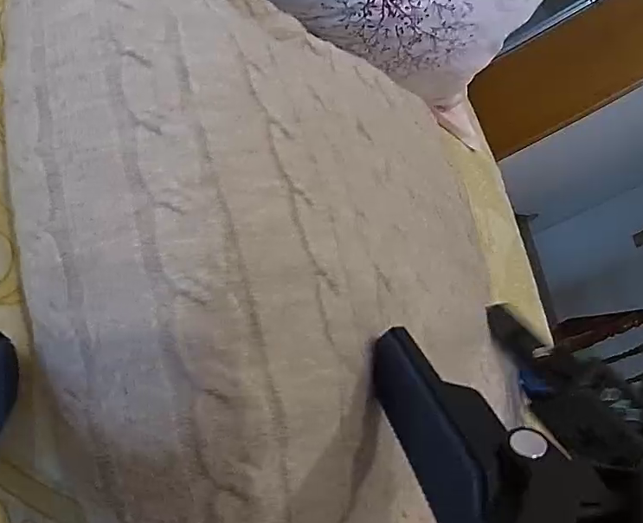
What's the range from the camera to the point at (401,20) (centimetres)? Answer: 27.3 cm
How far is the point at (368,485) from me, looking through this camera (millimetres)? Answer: 123 mm
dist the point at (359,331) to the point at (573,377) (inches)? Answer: 6.2 in
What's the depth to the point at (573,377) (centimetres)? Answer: 23.4 cm
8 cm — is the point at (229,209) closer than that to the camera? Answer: nope
